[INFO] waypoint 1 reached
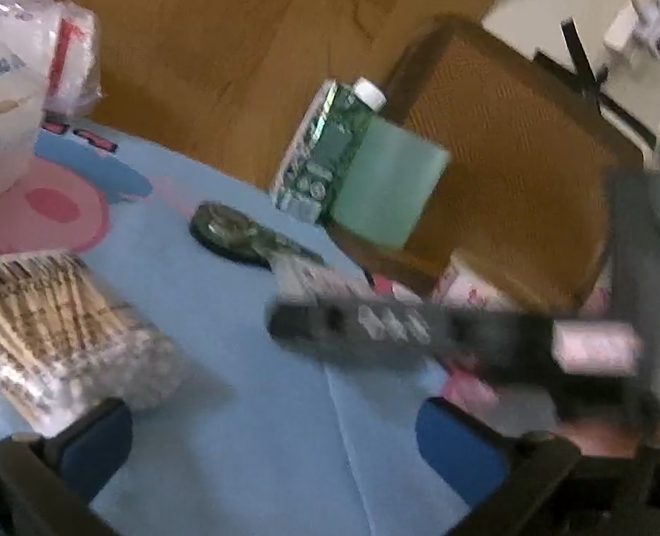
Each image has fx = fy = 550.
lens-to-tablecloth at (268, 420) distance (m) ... 0.202
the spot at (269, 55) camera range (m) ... 0.474
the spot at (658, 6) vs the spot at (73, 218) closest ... spot at (73, 218)
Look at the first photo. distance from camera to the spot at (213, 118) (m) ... 0.488
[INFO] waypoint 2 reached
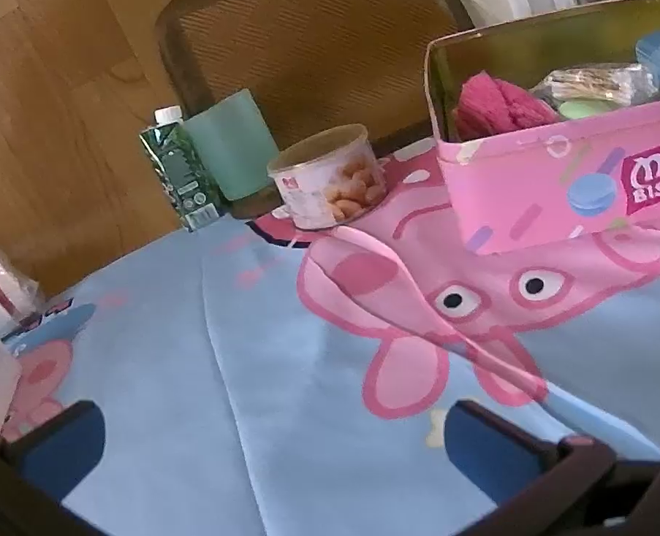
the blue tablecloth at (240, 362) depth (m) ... 0.306
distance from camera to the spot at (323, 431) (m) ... 0.239
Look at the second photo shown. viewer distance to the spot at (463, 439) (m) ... 0.128
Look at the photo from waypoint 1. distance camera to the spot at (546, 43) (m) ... 0.520
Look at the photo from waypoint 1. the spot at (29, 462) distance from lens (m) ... 0.079
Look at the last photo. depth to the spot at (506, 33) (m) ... 0.494
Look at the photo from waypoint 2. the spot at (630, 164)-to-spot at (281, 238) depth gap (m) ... 0.178
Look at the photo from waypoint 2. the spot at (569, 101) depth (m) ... 0.371
